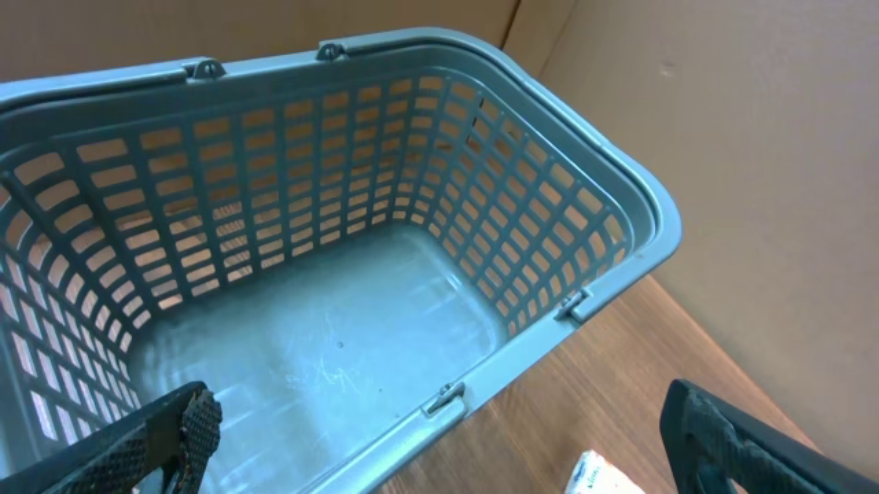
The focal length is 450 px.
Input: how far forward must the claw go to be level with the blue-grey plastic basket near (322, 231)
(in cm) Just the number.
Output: 39.9
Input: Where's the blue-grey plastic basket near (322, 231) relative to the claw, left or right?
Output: left
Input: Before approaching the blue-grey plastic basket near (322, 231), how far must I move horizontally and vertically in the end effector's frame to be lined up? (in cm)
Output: 13.7 left, 13.6 down
